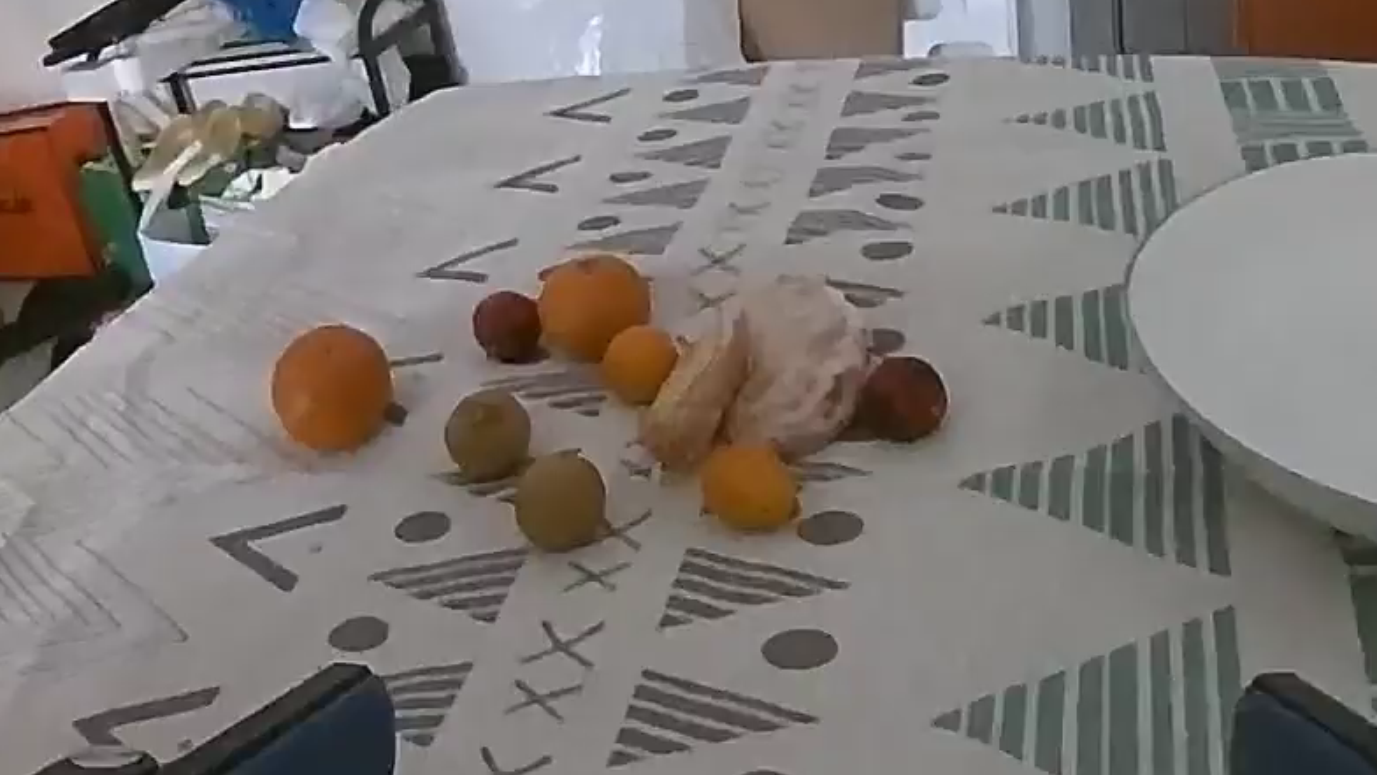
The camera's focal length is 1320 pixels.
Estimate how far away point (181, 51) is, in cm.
200.0
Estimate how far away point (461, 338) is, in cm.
48.3
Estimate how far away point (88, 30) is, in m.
1.98
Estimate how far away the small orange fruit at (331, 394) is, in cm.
44.4
